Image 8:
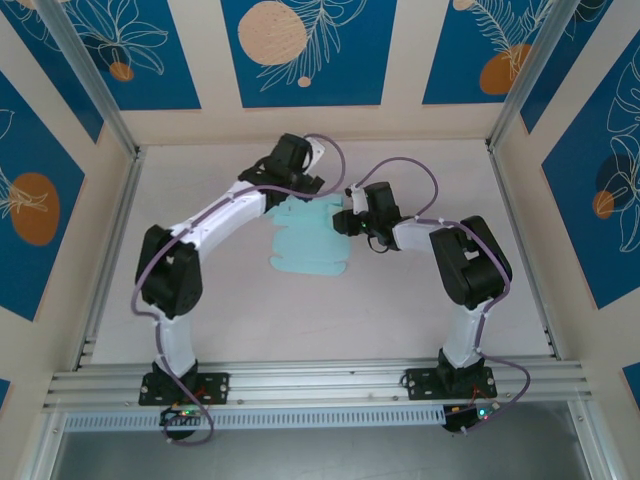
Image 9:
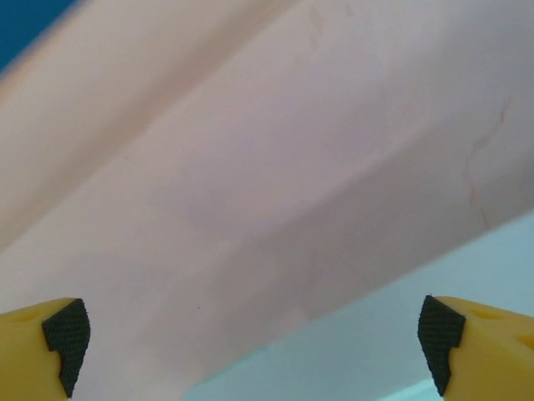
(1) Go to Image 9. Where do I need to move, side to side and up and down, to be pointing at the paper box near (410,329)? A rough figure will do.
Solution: right: 0.11 metres and down: 0.12 metres
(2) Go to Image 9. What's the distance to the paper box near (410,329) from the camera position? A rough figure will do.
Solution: 0.23 metres
